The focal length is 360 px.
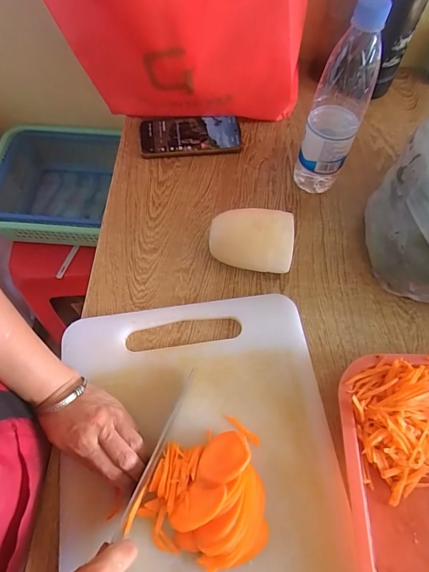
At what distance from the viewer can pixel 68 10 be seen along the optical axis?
48.4 centimetres

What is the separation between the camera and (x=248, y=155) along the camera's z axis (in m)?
0.601

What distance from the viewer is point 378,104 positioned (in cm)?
66.1

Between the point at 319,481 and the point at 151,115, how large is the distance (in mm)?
601

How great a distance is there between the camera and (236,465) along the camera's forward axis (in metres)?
0.337

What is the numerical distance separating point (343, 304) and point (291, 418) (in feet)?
0.573

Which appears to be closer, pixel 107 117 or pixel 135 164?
pixel 135 164

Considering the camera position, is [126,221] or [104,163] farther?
[104,163]

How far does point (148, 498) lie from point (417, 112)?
74.0cm

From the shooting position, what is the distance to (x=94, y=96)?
0.835 metres

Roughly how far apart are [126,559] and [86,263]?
2.187 feet

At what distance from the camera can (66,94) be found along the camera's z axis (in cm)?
84.4

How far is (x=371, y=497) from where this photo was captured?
363 mm

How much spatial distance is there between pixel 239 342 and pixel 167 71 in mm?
393

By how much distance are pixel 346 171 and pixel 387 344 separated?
0.292m

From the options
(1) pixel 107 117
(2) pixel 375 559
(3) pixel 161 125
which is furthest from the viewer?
(1) pixel 107 117

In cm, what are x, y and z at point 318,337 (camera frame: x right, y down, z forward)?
(13.4, 6.8, 45.3)

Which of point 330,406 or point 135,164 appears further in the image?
point 135,164

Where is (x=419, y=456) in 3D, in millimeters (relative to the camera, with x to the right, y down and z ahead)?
(215, 179, 360)

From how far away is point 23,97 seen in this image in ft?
2.822

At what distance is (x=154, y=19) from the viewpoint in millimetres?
459

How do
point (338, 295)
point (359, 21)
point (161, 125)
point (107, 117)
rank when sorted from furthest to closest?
1. point (107, 117)
2. point (161, 125)
3. point (338, 295)
4. point (359, 21)

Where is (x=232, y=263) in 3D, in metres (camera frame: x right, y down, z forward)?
(0.024, -0.028, 0.470)
